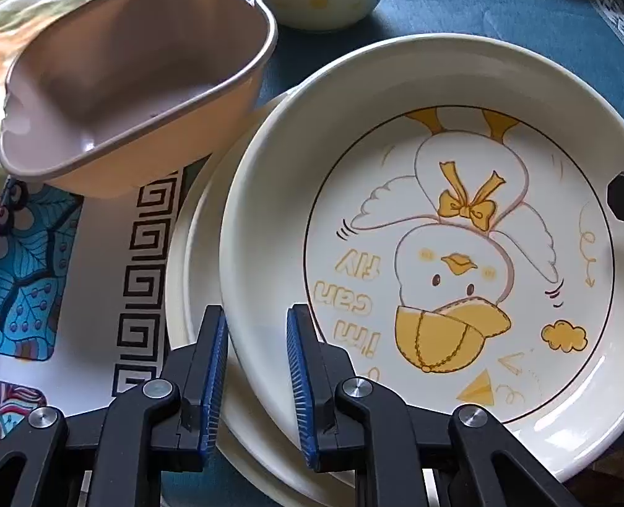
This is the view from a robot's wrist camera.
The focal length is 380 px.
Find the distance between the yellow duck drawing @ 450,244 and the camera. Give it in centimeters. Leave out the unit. 14.5
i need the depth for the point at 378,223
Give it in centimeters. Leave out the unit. 15.0
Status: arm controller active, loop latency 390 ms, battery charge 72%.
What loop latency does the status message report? 390 ms
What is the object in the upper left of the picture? A pinkish bowl with rounded corners.
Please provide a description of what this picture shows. A black gripper with blue-lined jaws is positioned over a table holding stacked pale dishes, the top one decorated with a cartoon, beside a pinkish container.
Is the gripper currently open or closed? The gripper is open.
